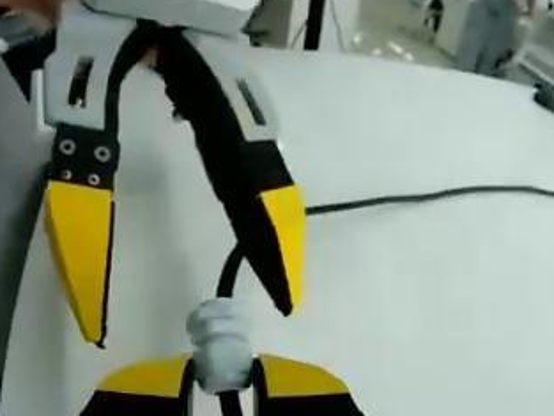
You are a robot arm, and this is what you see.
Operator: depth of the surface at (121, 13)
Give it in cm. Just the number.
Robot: 13.2
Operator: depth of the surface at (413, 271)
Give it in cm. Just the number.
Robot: 27.2
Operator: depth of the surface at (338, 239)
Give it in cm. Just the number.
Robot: 28.5
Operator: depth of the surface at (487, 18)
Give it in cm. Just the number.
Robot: 268.5
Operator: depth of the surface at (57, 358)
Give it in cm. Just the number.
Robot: 17.2
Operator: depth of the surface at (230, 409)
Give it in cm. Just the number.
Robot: 10.7
